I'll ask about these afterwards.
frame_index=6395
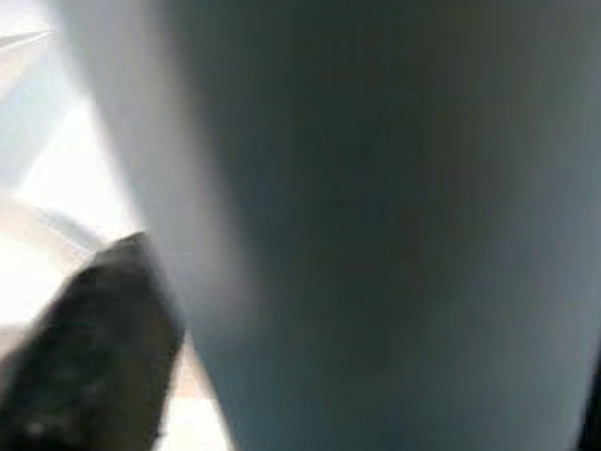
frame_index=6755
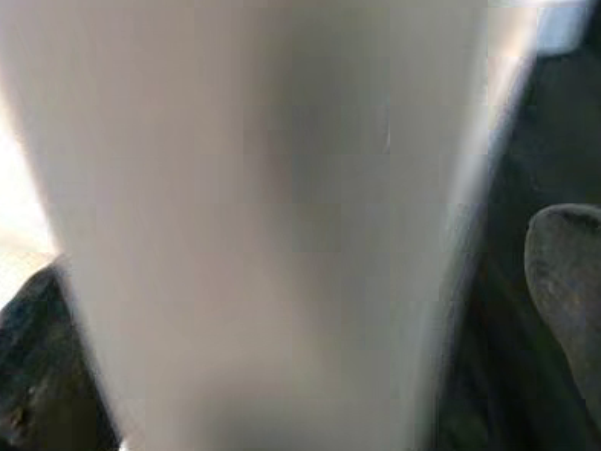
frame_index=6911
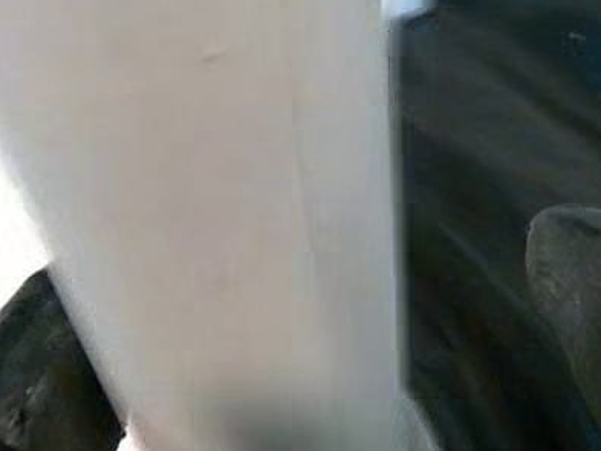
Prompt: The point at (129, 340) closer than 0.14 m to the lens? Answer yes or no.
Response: yes

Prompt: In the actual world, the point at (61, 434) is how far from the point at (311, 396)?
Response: approx. 0.027 m

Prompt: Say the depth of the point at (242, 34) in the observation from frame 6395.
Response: approx. 0.044 m

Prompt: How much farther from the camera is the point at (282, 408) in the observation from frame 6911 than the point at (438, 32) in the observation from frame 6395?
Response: 0.028 m

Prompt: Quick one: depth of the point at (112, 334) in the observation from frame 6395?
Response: approx. 0.067 m

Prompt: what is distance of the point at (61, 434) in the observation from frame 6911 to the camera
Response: approx. 0.067 m

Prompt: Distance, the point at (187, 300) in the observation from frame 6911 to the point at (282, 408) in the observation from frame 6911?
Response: approx. 0.017 m

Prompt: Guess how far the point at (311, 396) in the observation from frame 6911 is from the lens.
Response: approx. 0.072 m

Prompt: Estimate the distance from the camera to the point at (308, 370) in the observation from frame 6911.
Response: approx. 0.070 m

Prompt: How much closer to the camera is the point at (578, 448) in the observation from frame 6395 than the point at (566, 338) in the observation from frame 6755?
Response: 0.028 m

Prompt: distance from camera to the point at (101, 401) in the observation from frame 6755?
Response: approx. 0.073 m

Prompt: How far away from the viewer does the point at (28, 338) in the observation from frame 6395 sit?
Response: approx. 0.067 m

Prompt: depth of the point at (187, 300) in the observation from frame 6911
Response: approx. 0.063 m

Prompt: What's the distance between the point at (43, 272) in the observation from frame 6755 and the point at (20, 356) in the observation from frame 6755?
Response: approx. 0.013 m

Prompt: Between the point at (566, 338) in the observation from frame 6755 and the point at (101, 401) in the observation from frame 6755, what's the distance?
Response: approx. 0.067 m

